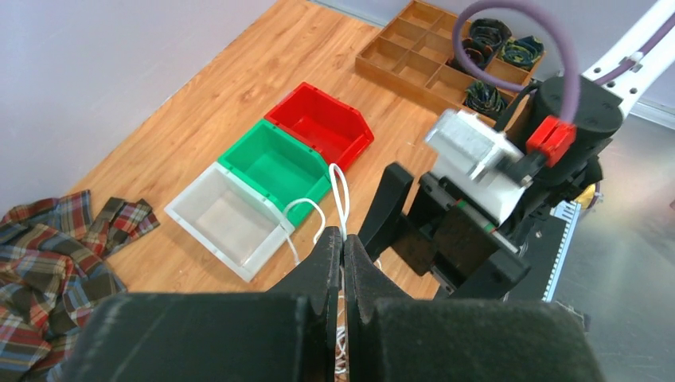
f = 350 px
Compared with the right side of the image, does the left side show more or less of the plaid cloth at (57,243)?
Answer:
more
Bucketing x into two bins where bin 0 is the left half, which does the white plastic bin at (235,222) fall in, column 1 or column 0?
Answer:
column 0
